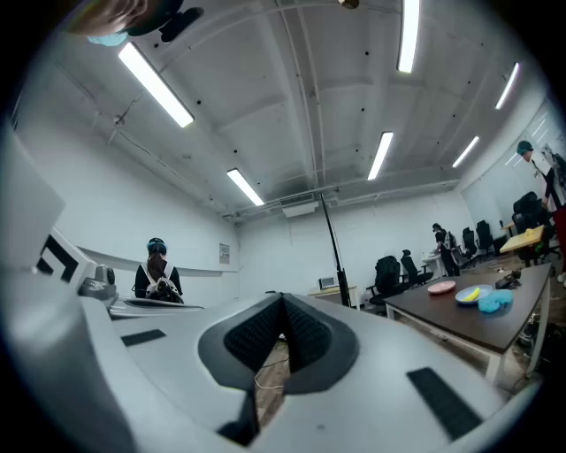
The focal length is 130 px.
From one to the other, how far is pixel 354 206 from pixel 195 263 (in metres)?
4.317

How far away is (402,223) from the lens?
2.981 metres

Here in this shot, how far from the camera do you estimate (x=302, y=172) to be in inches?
121.16

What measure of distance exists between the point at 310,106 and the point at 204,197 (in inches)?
111.56

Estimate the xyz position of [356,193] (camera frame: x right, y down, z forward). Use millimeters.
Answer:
(2070, -941, 3431)

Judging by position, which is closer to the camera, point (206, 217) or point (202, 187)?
point (202, 187)

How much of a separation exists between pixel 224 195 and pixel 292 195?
5.706 feet

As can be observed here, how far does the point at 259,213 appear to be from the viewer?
419.8cm

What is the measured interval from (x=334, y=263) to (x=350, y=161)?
104.58 inches

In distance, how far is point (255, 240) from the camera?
13.561 feet

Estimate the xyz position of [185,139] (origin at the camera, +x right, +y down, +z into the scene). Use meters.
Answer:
(-1.644, -1.460, 1.687)

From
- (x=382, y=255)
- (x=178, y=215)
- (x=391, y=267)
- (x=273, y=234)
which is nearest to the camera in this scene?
(x=391, y=267)

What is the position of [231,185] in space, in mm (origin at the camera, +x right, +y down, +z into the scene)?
(-1236, -974, 2951)

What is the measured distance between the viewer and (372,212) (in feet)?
10.954

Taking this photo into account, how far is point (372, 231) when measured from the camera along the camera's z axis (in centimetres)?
319.7

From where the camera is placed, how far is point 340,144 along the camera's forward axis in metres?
2.505

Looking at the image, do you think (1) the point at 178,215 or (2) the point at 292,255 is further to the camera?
(2) the point at 292,255

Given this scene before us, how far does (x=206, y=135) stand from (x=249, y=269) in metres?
3.503

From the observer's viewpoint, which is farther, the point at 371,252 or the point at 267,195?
the point at 267,195

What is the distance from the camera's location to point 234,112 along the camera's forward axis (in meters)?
1.602

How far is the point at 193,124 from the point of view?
1421 millimetres

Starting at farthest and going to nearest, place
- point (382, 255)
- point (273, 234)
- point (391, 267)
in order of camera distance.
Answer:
point (273, 234) → point (382, 255) → point (391, 267)

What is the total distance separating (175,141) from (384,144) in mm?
3380
